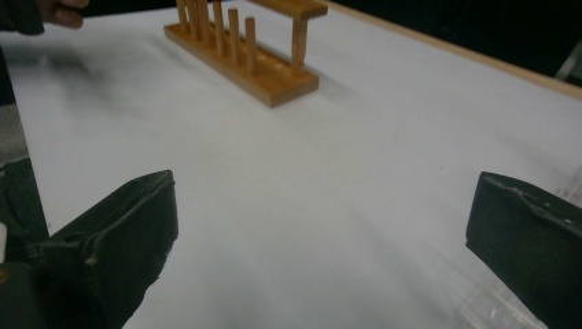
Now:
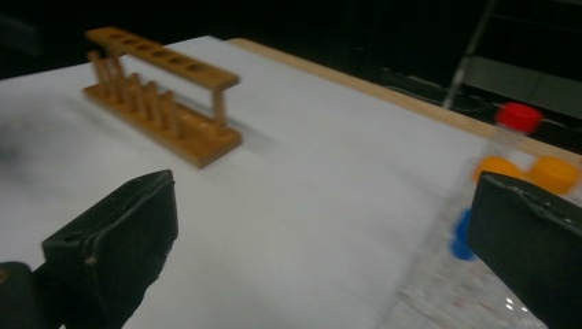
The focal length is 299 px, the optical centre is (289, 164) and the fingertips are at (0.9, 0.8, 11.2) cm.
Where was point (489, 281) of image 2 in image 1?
out of view
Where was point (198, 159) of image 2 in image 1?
[270, 96]
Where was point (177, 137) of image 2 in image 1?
[251, 73]
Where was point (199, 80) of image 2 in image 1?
[280, 5]
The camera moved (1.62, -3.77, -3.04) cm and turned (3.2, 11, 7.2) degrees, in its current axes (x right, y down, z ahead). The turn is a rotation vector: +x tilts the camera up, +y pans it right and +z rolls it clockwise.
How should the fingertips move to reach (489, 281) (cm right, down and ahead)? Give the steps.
In image 1: out of view, so can't triangulate
Estimated depth ≈ 16.0 cm
Right of the camera = (x - centre x) * depth / focal length = (489 - 289) * 16.0 / 299 = 10.7 cm
Down from the camera = (y - centre y) * depth / focal length = (281 - 164) * 16.0 / 299 = 6.3 cm
Offset = (right, down, depth) - fingertips = (10.7, 6.3, 16.0) - (0.9, 0.8, 11.2) = (9.8, 5.5, 4.8) cm
Between the fingers? no
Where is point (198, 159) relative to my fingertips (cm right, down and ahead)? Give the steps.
In image 1: (270, 96)
Lens distortion: small
With the camera's turn undone = (270, 96) rotated by (-3.2, -11, -7.2) degrees = (204, 118)
Shift in y = 118 - 159 = -41 px
Pixels from centre = 118 - 164 = -46 px
Depth = (focal length * move down - pixels from centre * move ahead) / shift = (299 * (-3.77) - (-46) * (-3.04)) / (-41) = (-1127.23 - 139.84) / (-41) = -1267.07 / (-41) = 30.9 cm
Right of the camera = (x - centre x) * depth / focal length = (198 - 289) * 30.9 / 299 = -9.4 cm
Down from the camera = (y - centre y) * depth / focal length = (159 - 164) * 30.9 / 299 = -0.5 cm
Offset = (right, down, depth) - fingertips = (-9.4, -0.5, 30.9) - (0.9, 0.8, 11.2) = (-10.3, -1.3, 19.7) cm
Between the fingers? no
